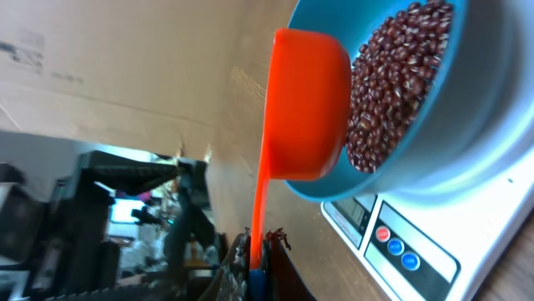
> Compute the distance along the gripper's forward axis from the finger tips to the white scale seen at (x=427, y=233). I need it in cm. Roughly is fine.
About 6 cm
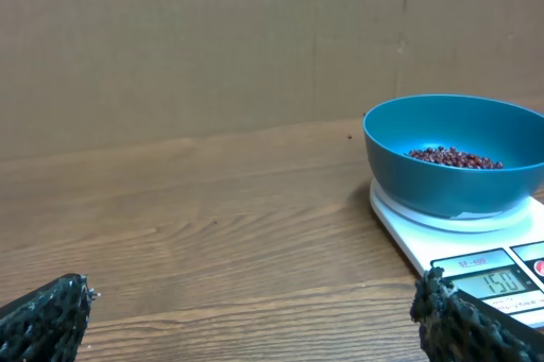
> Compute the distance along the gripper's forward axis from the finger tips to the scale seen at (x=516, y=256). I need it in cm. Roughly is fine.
About 16 cm
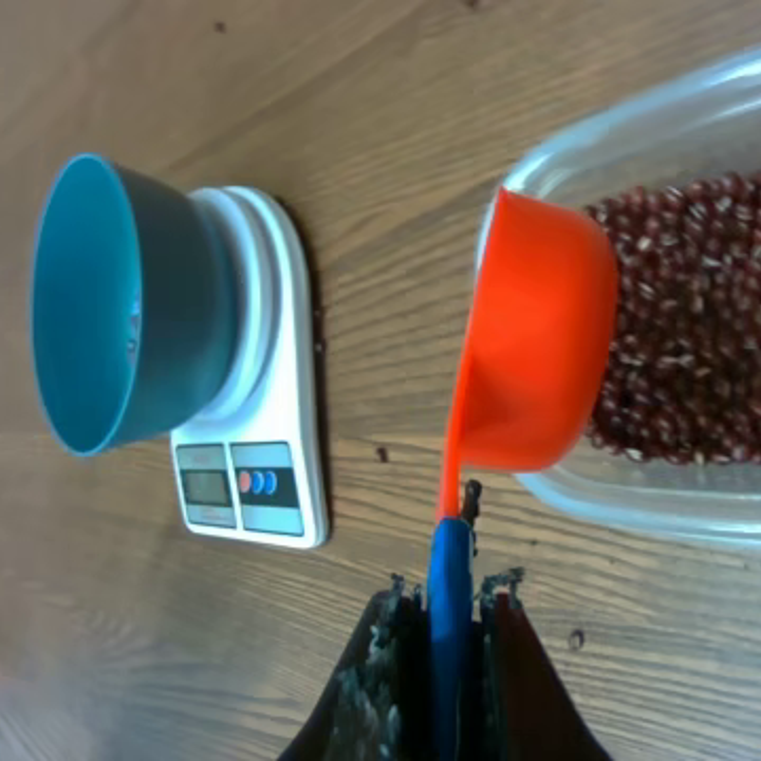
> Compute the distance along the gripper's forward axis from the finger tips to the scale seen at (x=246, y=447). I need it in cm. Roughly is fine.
About 29 cm
